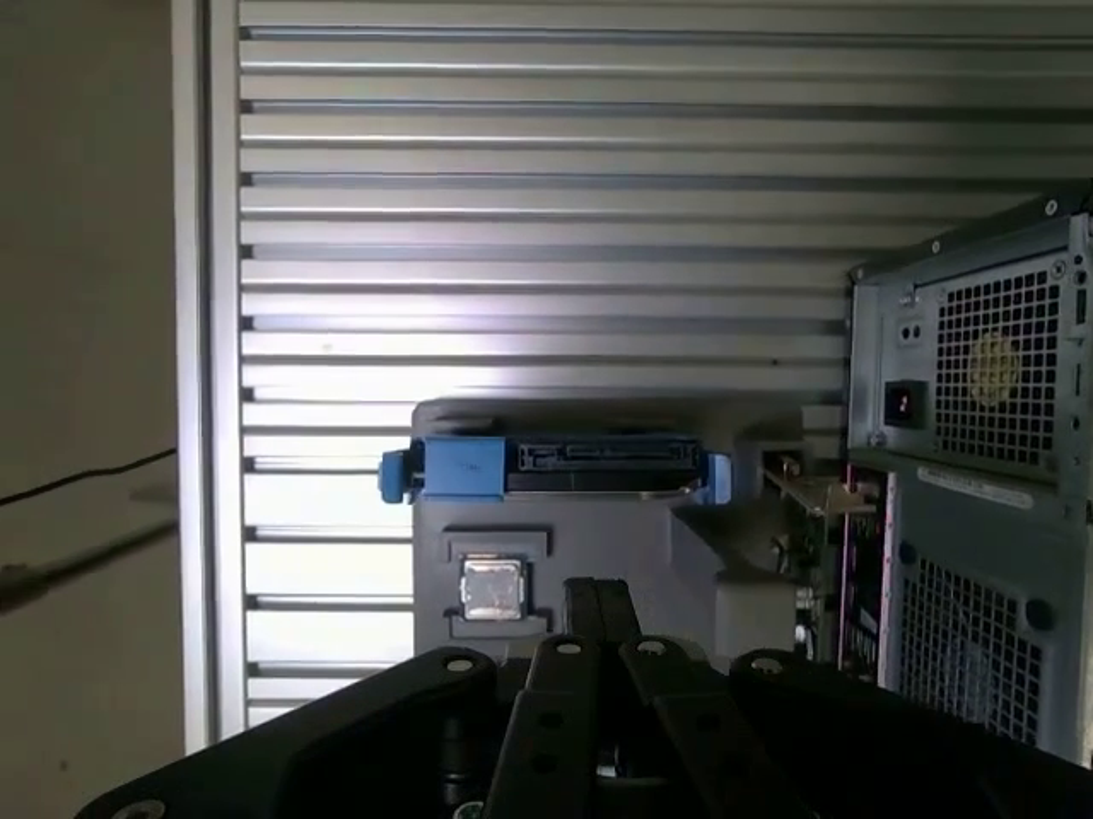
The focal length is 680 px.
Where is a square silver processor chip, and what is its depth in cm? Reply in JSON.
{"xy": [490, 584], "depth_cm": 36.4}
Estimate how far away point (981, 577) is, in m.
0.26
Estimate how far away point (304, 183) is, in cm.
37.3
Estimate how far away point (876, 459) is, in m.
0.34
